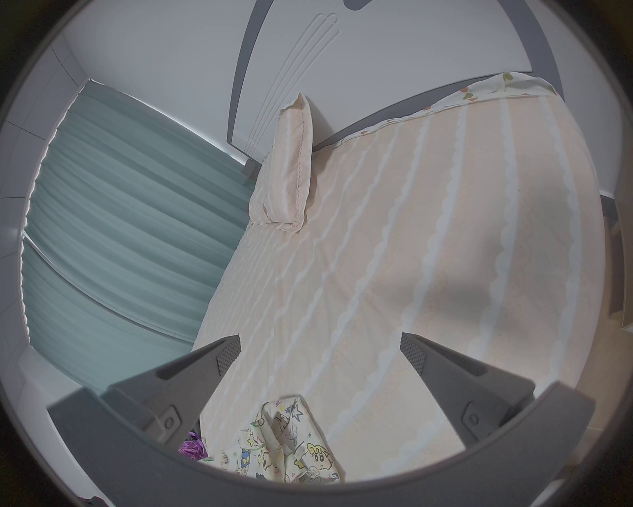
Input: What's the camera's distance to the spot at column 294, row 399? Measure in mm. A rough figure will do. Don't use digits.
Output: two hundred seven millimetres
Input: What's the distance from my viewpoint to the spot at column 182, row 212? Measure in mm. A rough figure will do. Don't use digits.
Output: one thousand one hundred eighty-eight millimetres
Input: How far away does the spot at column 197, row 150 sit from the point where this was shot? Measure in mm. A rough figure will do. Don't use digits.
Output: one thousand one hundred fifty-two millimetres
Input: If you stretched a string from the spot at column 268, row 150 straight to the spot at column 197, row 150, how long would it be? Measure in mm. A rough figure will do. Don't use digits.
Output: eight hundred forty-three millimetres
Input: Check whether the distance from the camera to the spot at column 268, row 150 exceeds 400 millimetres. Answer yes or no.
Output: yes
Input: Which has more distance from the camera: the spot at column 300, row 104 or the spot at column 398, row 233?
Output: the spot at column 300, row 104
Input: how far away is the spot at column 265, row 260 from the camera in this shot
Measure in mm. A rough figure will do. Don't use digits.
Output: five hundred fifty-three millimetres
